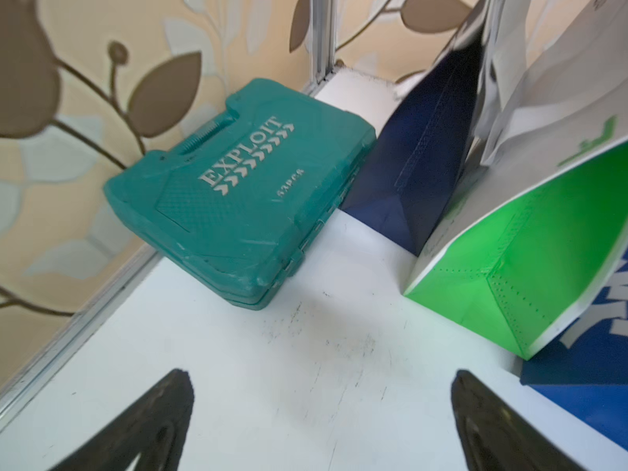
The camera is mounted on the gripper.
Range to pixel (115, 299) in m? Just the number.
0.257
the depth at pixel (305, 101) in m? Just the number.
0.321
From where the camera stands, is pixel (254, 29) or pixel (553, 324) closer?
pixel (553, 324)
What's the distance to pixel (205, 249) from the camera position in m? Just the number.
0.216
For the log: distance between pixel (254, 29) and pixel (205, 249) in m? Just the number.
0.287
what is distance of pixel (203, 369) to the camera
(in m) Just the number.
0.222
